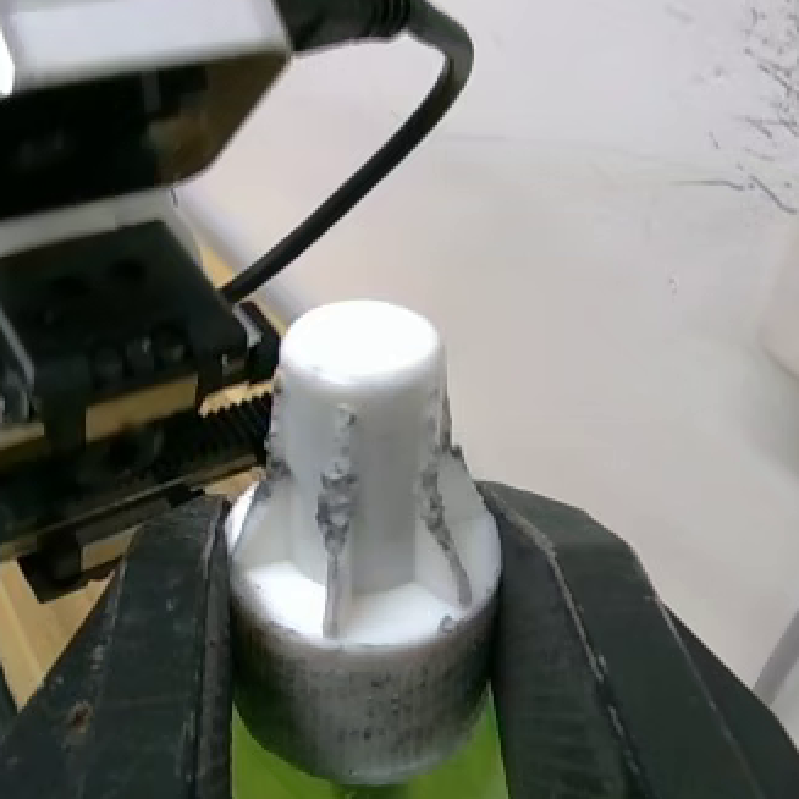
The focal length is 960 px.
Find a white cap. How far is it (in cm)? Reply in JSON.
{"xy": [365, 543], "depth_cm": 8.0}
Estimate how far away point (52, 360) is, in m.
0.13
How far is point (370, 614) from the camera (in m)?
0.08
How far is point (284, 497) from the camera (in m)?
0.08
